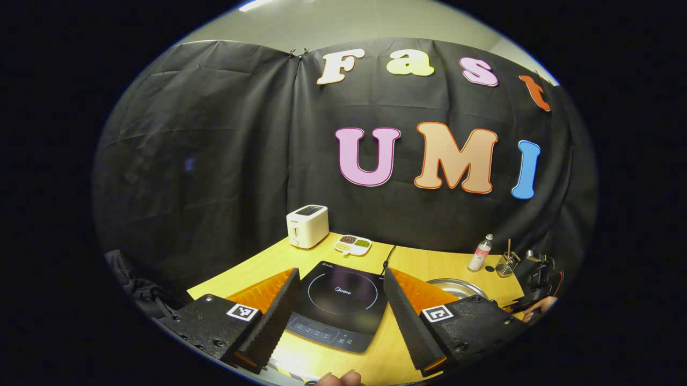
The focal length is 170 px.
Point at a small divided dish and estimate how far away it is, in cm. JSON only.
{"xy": [352, 244], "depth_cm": 75.2}
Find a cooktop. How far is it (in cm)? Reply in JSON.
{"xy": [338, 300], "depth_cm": 36.3}
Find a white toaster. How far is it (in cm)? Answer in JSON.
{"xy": [307, 226], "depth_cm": 67.3}
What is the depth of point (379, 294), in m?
0.388
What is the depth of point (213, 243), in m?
0.621
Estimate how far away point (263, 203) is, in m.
0.837
